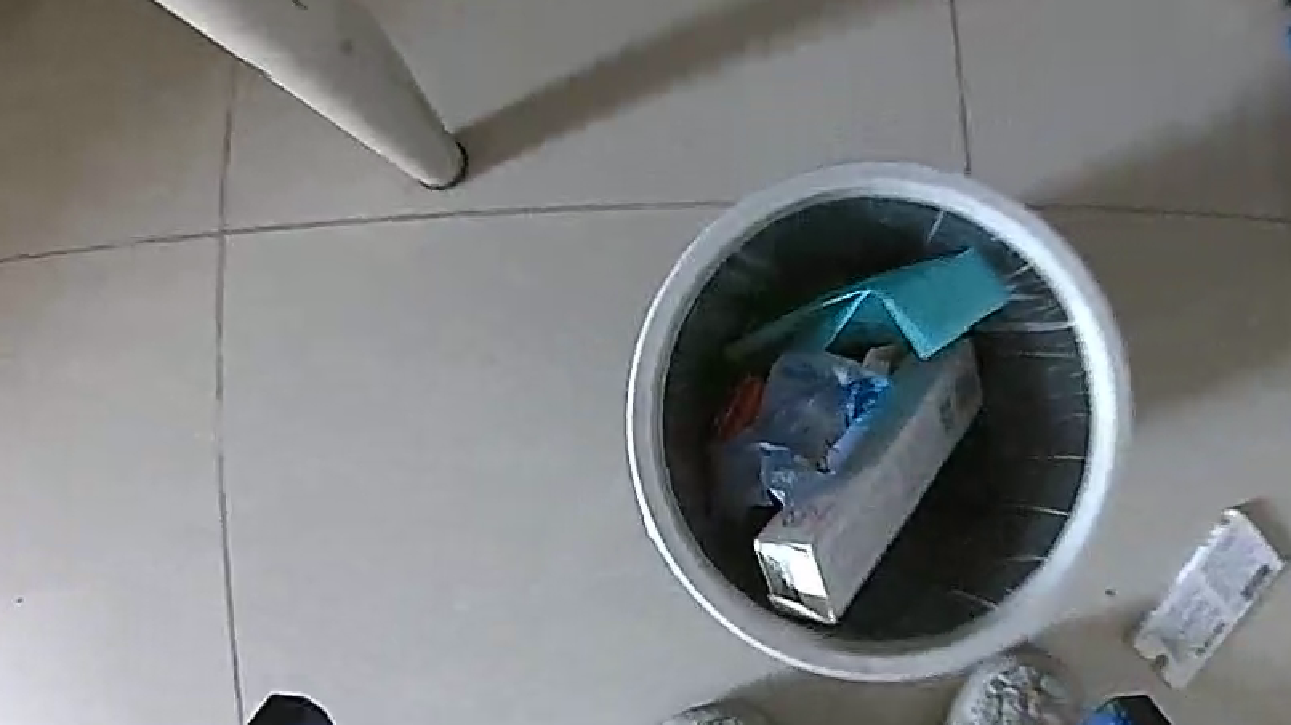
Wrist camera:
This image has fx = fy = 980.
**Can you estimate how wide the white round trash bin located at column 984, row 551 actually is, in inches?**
roughly 9.6 inches

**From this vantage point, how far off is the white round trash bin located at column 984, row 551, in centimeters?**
Around 52.0 centimeters.

